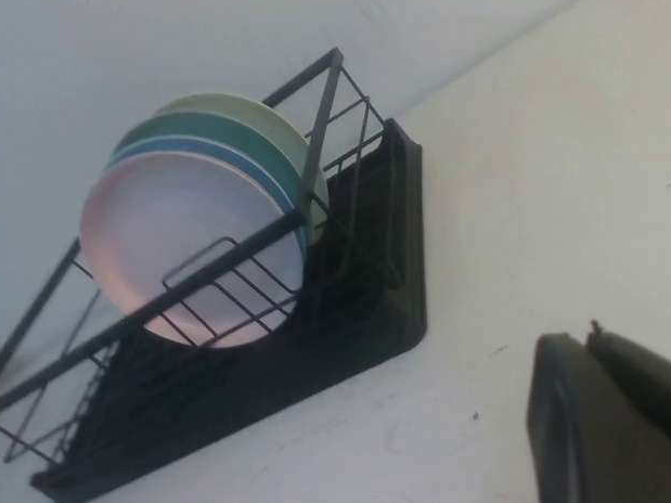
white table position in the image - 531,183
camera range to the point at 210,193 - 0.506m.
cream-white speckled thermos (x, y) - Cream-white speckled thermos not found.
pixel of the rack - 358,302
